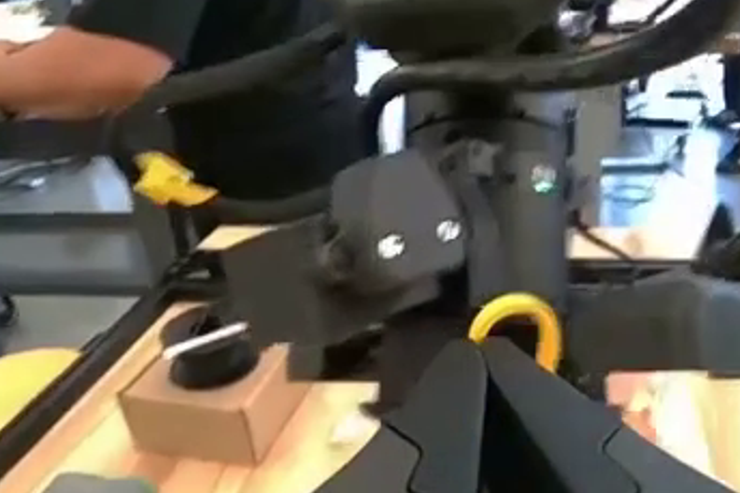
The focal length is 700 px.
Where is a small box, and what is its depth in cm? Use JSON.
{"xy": [222, 423], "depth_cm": 48.3}
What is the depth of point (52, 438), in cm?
54.2
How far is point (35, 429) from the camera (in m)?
0.541
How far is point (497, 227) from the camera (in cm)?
20.6
